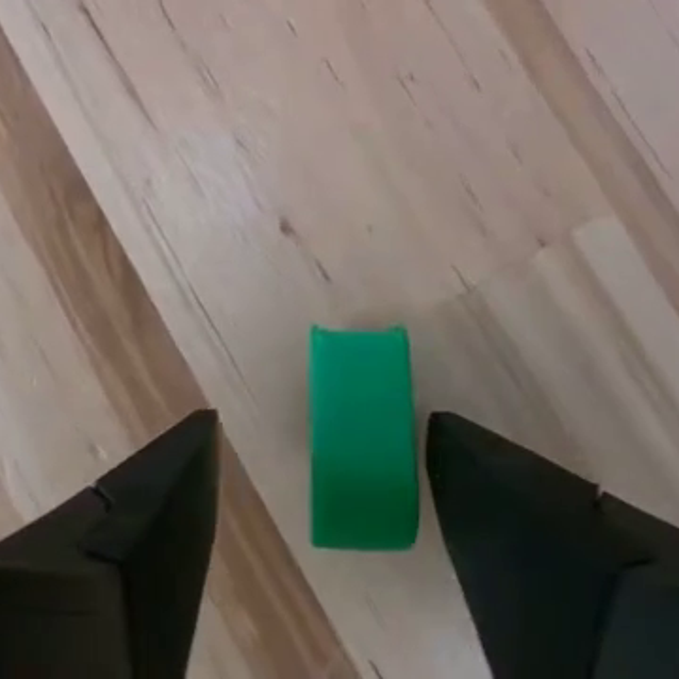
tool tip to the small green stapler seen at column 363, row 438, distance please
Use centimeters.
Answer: 1.1 centimeters
